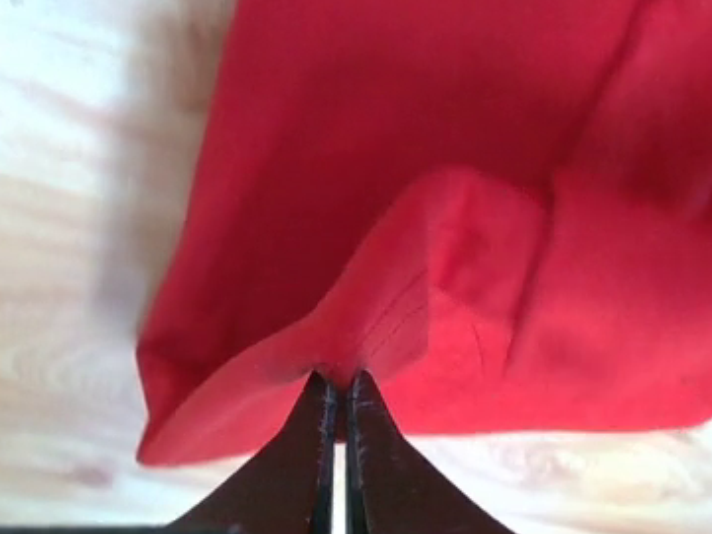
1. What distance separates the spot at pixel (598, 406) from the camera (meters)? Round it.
0.30 m
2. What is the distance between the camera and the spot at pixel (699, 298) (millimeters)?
219 mm
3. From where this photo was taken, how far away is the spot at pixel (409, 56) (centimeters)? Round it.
20 cm
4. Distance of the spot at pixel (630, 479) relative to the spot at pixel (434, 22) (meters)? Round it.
0.27 m
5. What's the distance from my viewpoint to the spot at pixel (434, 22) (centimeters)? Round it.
20 cm
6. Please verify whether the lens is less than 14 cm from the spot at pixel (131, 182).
no
